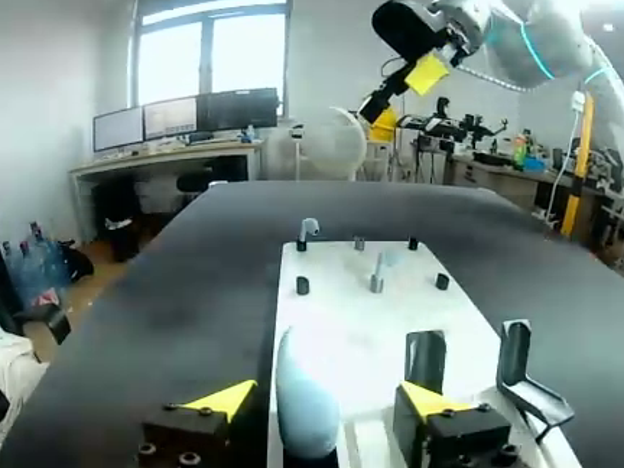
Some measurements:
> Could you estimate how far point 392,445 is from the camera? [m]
Approx. 0.11 meters
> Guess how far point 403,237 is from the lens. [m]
Approx. 0.37 meters
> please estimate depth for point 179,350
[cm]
Approx. 18 centimeters
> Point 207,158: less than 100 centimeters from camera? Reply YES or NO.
NO
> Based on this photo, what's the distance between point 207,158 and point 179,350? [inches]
Approx. 98 inches
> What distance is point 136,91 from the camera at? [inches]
Approx. 95 inches
